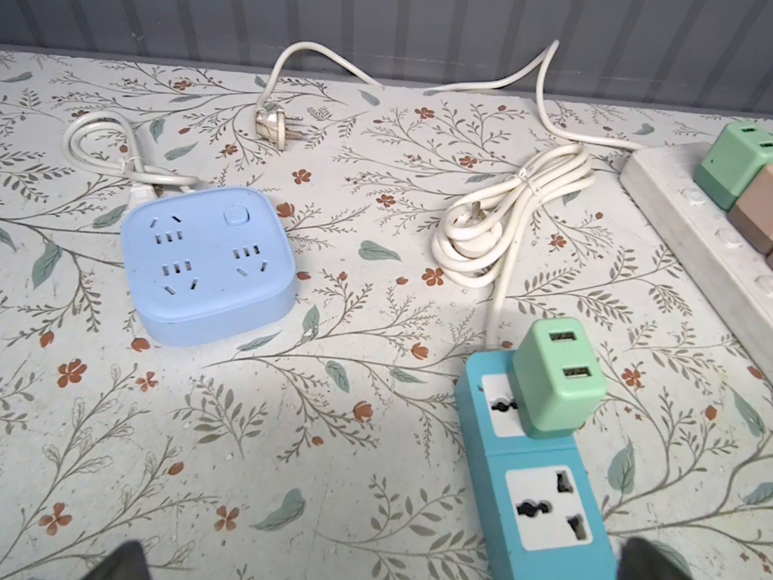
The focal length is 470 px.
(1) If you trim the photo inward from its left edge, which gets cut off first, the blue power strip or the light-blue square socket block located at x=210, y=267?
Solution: The light-blue square socket block
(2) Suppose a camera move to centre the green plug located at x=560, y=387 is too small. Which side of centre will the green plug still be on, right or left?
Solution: Right
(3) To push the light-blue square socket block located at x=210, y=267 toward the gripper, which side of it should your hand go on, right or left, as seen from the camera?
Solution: Left
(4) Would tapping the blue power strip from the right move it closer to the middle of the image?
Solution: Yes
